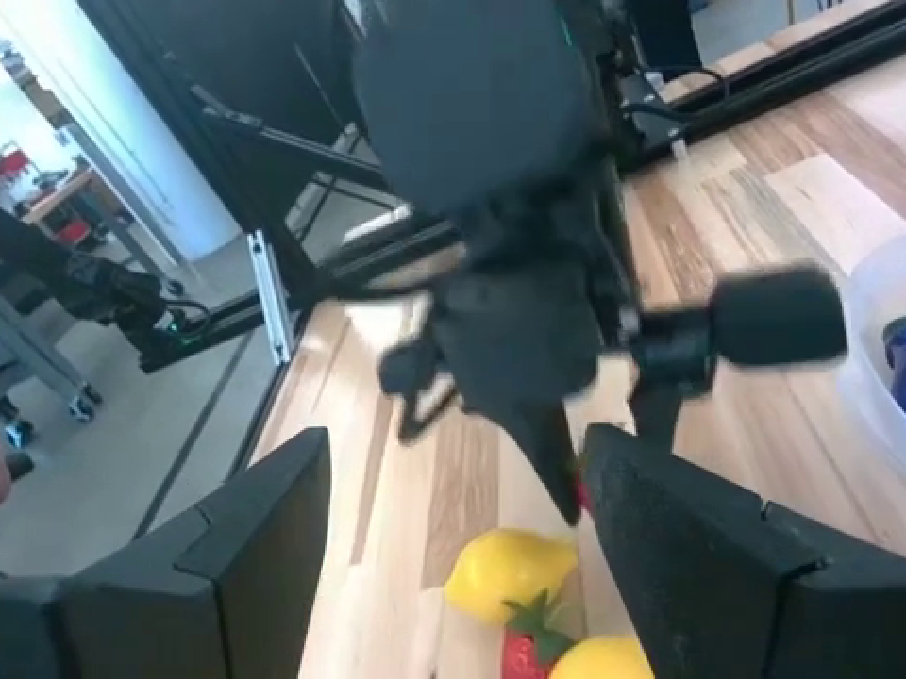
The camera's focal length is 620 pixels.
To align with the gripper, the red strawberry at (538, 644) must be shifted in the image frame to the left.
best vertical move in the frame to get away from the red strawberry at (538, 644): up
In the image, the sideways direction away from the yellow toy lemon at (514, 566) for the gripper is left.
